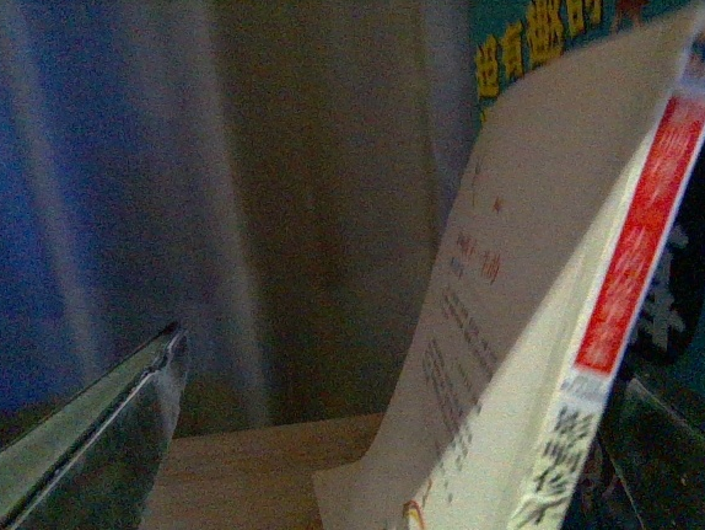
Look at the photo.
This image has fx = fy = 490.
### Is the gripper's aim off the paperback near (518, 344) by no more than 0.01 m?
Nope

